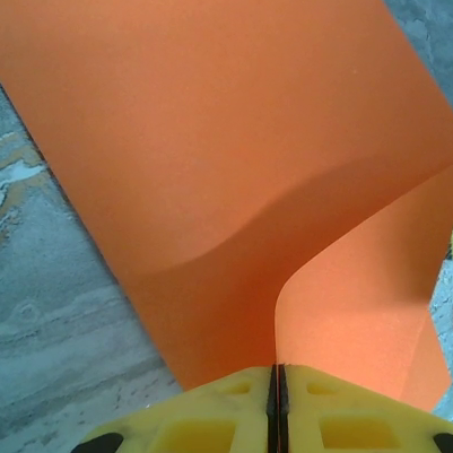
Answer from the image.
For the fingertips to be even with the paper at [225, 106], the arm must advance 0.04 m.
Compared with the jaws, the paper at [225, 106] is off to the left.
